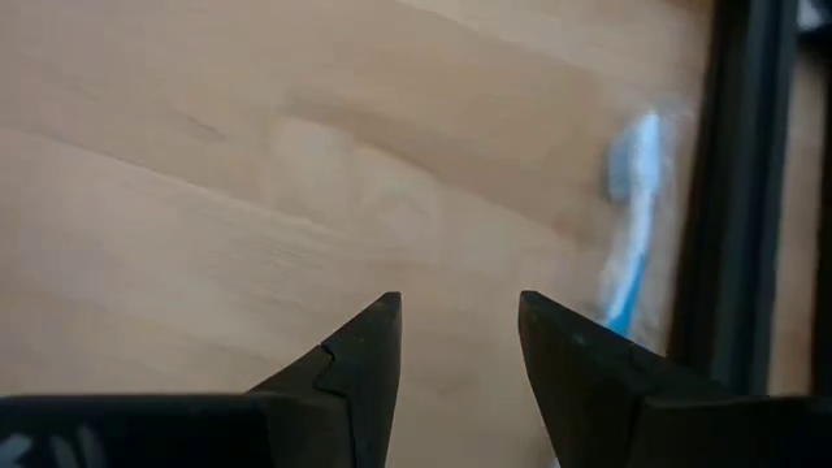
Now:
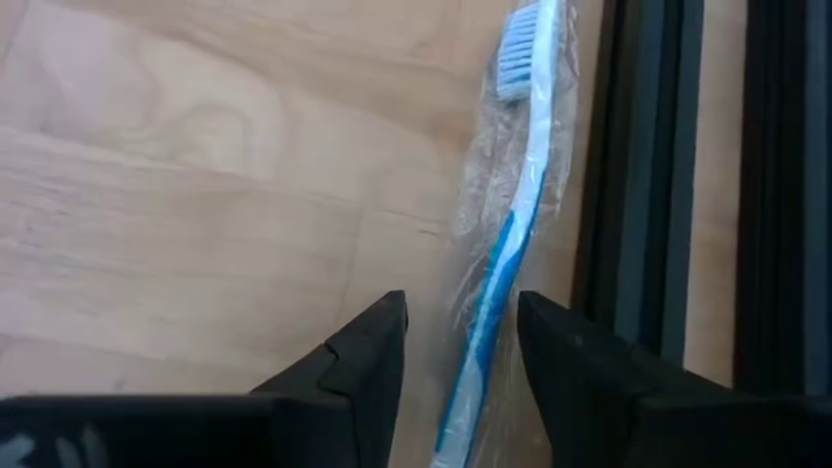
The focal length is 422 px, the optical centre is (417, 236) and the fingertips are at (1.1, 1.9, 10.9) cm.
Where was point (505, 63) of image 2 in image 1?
[614, 171]
